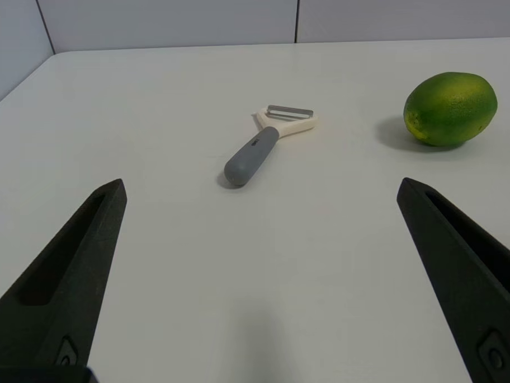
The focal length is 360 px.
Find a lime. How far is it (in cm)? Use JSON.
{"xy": [451, 102], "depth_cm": 30.2}
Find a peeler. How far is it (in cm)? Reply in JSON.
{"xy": [285, 121], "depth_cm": 38.6}
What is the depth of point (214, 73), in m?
0.507
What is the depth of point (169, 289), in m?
0.228
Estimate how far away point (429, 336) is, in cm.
19.8
